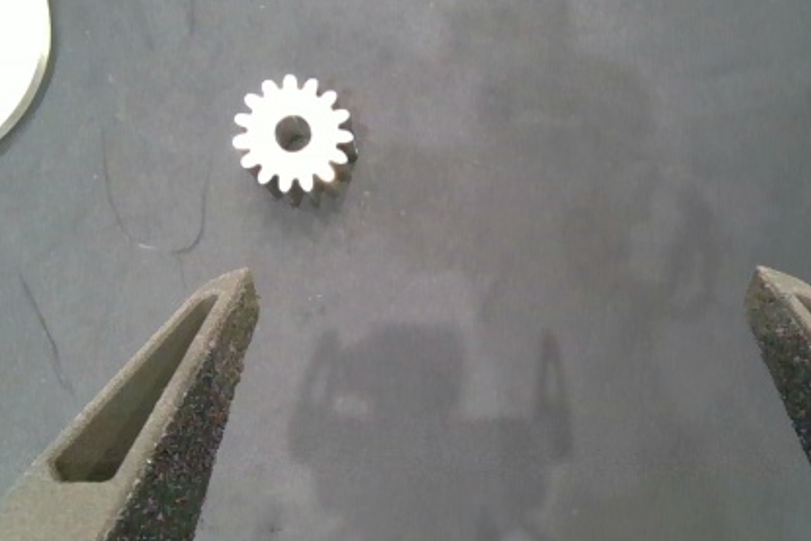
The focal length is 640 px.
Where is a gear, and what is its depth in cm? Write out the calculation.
Pixel: (292, 141)
Edges: (241, 133), (352, 133)
Span in pixels = 352 − 241 = 111 px
Physical span ≈ 4.7 cm
Depth = focal length × physical span ÷ span in pixels = 640 × 4.7 ÷ 111 = 27.1 cm
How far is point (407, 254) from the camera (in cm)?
30.0
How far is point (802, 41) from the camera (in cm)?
31.3
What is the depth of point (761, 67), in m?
0.31
